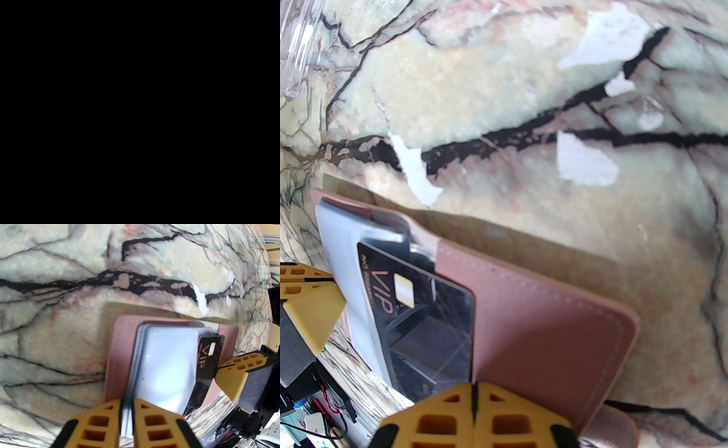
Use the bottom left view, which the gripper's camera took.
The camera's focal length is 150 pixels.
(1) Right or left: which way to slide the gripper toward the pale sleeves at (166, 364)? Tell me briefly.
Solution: From what I can see, right.
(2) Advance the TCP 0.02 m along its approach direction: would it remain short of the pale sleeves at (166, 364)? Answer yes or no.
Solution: No
